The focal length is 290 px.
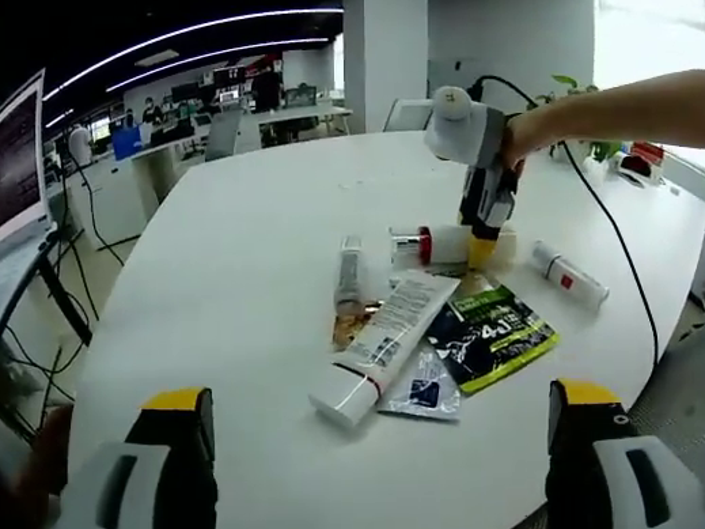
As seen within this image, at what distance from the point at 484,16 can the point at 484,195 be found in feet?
11.069

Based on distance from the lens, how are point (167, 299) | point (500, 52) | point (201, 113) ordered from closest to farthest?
point (167, 299) < point (500, 52) < point (201, 113)

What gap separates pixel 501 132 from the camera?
9.06 inches

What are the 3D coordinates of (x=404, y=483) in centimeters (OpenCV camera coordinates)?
(3.0, 14.6, 14.8)

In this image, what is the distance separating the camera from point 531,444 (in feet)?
0.495

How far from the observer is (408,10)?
79.23 inches

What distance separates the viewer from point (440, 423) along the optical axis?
0.601ft

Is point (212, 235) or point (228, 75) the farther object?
point (228, 75)

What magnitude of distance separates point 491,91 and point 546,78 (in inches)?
28.31

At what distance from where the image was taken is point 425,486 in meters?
0.144

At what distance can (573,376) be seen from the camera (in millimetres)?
187

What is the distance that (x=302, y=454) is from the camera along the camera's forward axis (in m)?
0.171

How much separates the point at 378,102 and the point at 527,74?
155.5 cm

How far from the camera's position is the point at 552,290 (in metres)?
0.282

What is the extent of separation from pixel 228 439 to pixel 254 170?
28.57 inches

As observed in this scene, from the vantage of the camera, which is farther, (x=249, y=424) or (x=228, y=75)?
(x=228, y=75)

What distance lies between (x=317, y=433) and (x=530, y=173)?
793 millimetres

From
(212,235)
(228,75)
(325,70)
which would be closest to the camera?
(212,235)

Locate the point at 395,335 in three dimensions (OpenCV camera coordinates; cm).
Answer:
(3.4, 5.7, 22.3)

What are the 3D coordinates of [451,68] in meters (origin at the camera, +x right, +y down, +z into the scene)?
(1.146, -2.378, 2.744)

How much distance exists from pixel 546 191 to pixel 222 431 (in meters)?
0.729

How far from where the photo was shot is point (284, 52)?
465.1cm

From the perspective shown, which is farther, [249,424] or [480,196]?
[480,196]
